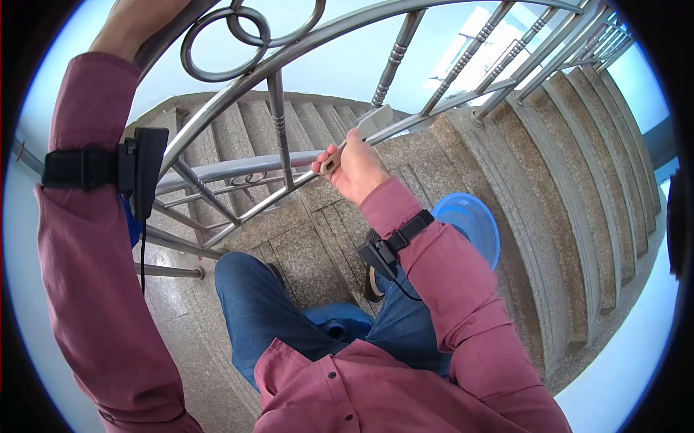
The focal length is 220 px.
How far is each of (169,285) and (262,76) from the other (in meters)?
1.657

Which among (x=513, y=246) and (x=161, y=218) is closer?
(x=513, y=246)

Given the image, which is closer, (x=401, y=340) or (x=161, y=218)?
(x=401, y=340)

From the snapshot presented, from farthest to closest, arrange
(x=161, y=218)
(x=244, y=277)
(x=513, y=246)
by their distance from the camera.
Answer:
1. (x=161, y=218)
2. (x=513, y=246)
3. (x=244, y=277)

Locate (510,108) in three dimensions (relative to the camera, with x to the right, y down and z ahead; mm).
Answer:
(757, -533, 712)

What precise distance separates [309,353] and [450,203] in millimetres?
656

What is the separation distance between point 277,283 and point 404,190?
1.144ft

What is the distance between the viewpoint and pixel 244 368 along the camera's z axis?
377 mm

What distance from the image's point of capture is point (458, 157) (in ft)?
2.730

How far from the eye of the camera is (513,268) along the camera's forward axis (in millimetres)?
751

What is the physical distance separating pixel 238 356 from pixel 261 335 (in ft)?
0.323

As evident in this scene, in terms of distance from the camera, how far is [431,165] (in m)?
0.850

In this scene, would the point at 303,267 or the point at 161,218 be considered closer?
the point at 303,267

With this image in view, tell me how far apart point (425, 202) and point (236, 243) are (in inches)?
37.53

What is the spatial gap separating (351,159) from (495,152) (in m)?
0.817

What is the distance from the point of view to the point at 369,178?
0.315 m

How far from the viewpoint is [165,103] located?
4.460ft

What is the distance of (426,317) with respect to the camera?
33.8 cm

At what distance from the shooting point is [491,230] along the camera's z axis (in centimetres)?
72.9

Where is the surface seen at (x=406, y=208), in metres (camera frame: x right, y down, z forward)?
(0.082, -0.021, 0.293)

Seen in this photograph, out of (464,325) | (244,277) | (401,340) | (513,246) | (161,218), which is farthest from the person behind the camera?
(161,218)

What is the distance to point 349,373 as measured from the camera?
0.904ft

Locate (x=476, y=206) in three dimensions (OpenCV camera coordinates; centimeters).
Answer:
(49.9, -6.8, 74.4)
